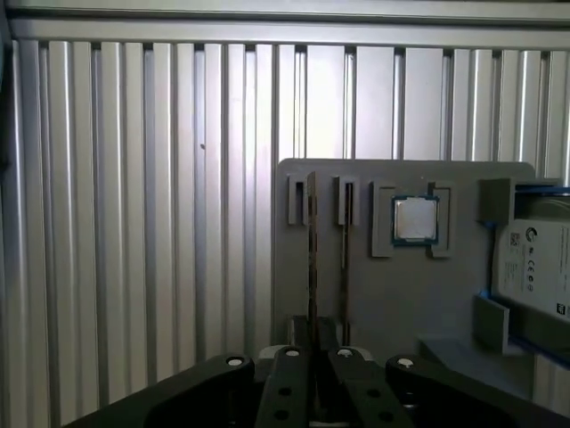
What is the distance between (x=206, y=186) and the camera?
10.89 inches

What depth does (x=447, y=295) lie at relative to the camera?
0.912 ft

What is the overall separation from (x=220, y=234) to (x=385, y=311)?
5.65 inches

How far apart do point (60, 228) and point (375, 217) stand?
24.6 cm

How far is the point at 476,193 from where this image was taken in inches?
10.73

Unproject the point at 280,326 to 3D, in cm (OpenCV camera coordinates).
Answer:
(-0.4, 8.6, 27.8)

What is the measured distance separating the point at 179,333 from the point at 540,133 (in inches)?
13.13

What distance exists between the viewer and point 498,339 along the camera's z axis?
0.819 ft

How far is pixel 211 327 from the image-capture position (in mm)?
283

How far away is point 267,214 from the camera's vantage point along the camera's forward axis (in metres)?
0.28

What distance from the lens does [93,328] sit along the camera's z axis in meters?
0.28

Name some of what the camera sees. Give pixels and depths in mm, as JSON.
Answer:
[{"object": "square processor chip", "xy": [416, 220], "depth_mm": 263}]

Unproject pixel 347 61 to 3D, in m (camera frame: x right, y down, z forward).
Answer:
(0.049, -0.122, 0.275)

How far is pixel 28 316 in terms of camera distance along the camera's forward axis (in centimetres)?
27.9

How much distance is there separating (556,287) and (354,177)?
141 millimetres
